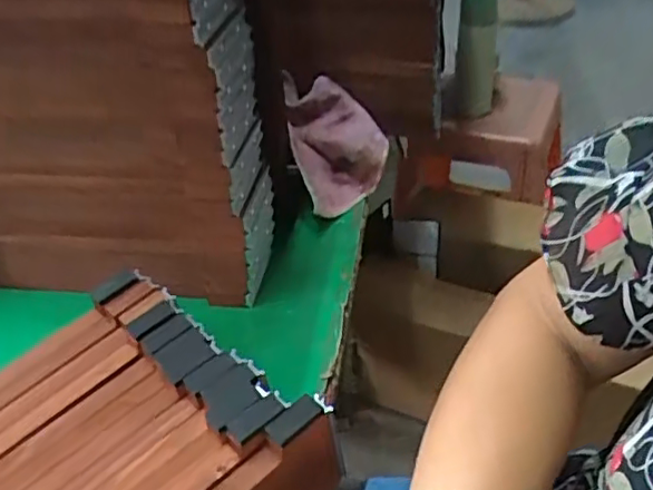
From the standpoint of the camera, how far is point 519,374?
14.23 inches

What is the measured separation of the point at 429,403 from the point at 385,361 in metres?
0.159

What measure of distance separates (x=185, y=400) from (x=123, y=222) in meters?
0.190

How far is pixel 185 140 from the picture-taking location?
463 millimetres

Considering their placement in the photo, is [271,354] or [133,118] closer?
[133,118]

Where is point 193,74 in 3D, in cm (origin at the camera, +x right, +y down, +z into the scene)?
(-8.4, -10.8, 41.9)

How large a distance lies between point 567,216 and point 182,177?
0.273 meters

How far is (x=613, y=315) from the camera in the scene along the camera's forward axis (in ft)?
1.112

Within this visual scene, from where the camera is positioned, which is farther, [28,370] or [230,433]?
[28,370]

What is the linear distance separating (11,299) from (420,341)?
794 millimetres

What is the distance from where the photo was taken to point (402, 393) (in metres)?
1.264

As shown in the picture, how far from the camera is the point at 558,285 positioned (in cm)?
35.8

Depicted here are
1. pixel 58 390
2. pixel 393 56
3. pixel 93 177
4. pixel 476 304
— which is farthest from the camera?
pixel 476 304

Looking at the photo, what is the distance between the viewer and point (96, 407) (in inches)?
15.87

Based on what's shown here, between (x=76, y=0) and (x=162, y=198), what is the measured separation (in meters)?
0.186

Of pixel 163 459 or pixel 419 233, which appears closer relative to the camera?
pixel 163 459

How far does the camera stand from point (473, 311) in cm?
103.1

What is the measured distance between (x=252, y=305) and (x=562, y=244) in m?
0.276

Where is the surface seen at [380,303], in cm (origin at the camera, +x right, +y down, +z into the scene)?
(9.3, 10.0, 113.7)

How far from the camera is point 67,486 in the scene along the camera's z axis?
365 millimetres

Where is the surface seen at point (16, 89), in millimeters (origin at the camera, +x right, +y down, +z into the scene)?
(-213, -107, 456)

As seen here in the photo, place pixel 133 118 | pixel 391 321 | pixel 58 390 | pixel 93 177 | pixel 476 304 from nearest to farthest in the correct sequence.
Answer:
pixel 58 390
pixel 133 118
pixel 93 177
pixel 476 304
pixel 391 321

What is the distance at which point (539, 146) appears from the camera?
1.166m
